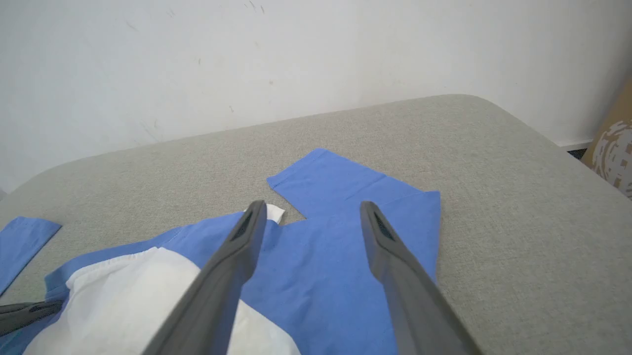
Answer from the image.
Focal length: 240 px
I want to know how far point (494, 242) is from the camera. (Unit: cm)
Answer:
The camera is 22.0 cm from point (494, 242).
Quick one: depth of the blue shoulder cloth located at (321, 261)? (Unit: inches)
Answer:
Looks like 9.0 in.
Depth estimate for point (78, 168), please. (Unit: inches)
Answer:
19.9 in from the camera.
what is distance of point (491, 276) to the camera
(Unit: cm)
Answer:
It's roughly 20.0 cm from the lens.
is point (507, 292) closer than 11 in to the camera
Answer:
yes
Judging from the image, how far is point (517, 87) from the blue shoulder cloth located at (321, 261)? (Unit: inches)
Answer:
Around 28.6 in.
